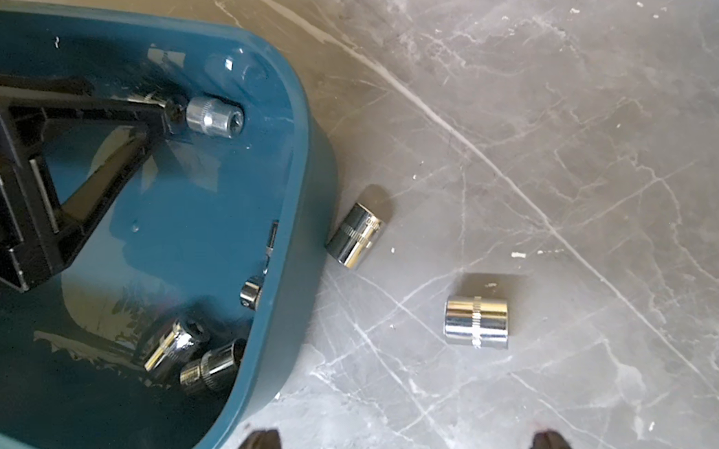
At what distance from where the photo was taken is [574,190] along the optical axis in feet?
0.667

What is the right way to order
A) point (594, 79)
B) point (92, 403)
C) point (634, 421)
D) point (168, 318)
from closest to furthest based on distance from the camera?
point (634, 421), point (594, 79), point (92, 403), point (168, 318)

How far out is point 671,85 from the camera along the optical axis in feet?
0.647

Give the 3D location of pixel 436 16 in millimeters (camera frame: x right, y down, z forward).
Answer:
(41, -102, 233)

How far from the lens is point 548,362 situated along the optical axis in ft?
0.648

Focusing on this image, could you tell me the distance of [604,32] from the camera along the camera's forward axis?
0.208 metres

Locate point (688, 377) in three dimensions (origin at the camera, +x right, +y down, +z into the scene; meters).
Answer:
(0.132, 0.057, 0.182)

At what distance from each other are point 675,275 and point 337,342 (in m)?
0.150

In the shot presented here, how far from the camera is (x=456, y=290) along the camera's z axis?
8.36 inches

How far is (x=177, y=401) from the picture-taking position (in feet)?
0.760

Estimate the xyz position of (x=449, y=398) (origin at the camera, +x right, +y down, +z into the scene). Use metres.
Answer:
(0.041, 0.071, 0.207)

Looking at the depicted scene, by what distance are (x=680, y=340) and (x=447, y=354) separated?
9.5 cm

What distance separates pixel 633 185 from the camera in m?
0.197

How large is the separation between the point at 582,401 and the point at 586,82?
13.3cm

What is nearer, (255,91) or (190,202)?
(255,91)

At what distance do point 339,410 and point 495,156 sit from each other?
0.132 meters

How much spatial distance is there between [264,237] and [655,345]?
18.2cm

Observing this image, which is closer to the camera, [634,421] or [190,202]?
[634,421]

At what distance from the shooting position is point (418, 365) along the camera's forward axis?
21.3cm

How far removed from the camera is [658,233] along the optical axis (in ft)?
0.628

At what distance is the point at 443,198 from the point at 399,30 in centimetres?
8.8

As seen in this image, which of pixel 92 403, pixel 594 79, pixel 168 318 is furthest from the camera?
pixel 168 318

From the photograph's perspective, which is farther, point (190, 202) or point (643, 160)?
point (190, 202)
